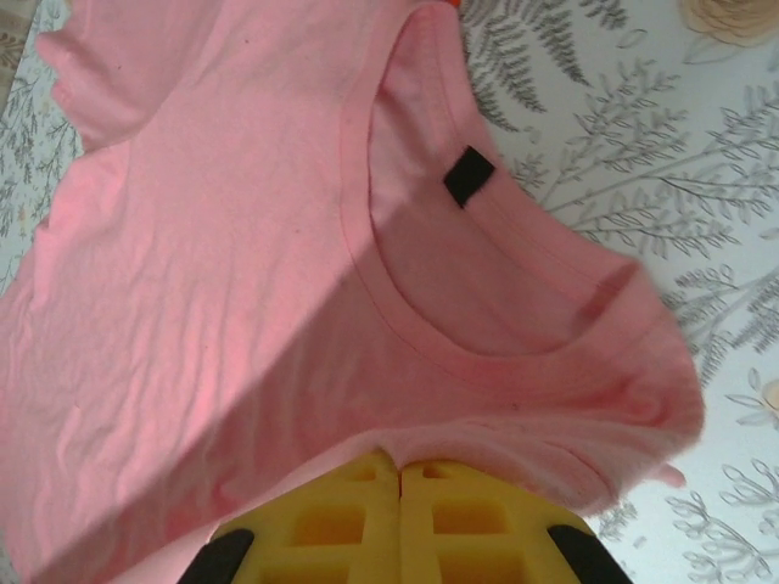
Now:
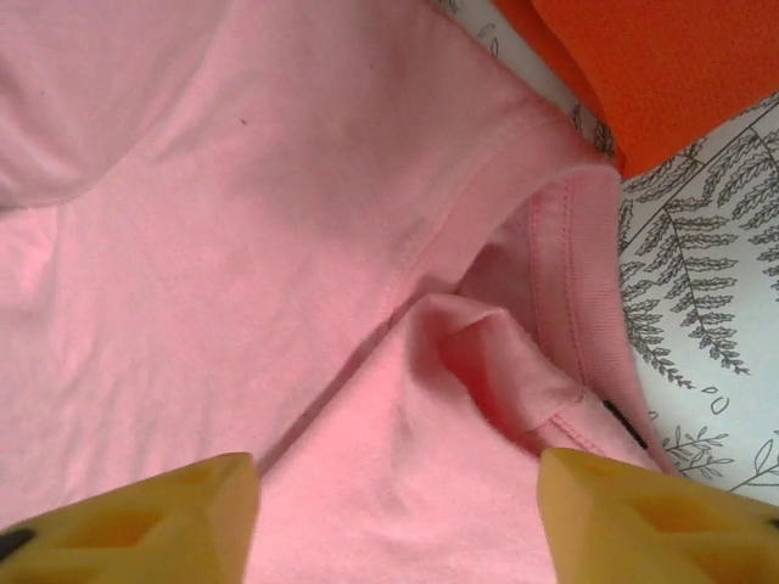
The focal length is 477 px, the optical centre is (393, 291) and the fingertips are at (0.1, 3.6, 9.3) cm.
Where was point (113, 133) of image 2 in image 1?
[166, 78]
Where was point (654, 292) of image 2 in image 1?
[489, 78]
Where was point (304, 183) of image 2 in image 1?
[284, 68]
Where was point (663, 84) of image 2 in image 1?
out of view
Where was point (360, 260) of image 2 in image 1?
[318, 104]
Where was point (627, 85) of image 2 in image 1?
out of view
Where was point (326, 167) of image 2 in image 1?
[296, 54]
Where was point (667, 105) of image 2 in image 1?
out of view
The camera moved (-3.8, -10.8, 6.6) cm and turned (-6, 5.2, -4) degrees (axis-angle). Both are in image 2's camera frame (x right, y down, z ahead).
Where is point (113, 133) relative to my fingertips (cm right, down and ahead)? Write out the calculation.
In image 1: (166, 78)
Lens distortion: small
With the camera's turn undone = (166, 78) rotated by (6, -5.2, 4) degrees = (114, -17)
Parallax in y = -17 - 133 = -150 px
Pixels from centre = -17 - 291 = -308 px
Depth = (focal length · move down - pixels from centre · move ahead) / parallax = (477 · (-10.8) - (-308) · 6.6) / (-150) = (-5151.6 - (-2032.8)) / (-150) = -3118.8 / (-150) = 20.8 cm
Right of the camera ≈ -12.4 cm
Down from the camera ≈ -7.0 cm
Offset = (right, down, depth) - fingertips = (-12.4, -7.0, 20.8) - (0.1, 3.6, 9.3) = (-12.5, -10.6, 11.5) cm
Between the fingers? no
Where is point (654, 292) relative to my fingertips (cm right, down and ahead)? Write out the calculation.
In image 1: (489, 78)
Lens distortion: small
With the camera's turn undone = (489, 78) rotated by (6, -5.2, 4) degrees = (465, 25)
Parallax in y = 25 - 292 = -267 px
Pixels from centre = 25 - 291 = -266 px
Depth = (focal length · move down - pixels from centre · move ahead) / parallax = (477 · (-10.8) - (-266) · 6.6) / (-267) = (-5151.6 - (-1755.6)) / (-267) = -3396 / (-267) = 12.7 cm
Right of the camera = (x - centre x) · depth / focal length = (654 - 393) · 12.7 / 477 = 6.9 cm
Down from the camera = (y - centre y) · depth / focal length = (292 - 291) · 12.7 / 477 = 0.0 cm
Offset = (right, down, depth) - fingertips = (6.9, 0.0, 12.7) - (0.1, 3.6, 9.3) = (6.8, -3.6, 3.4) cm
Between the fingers? no
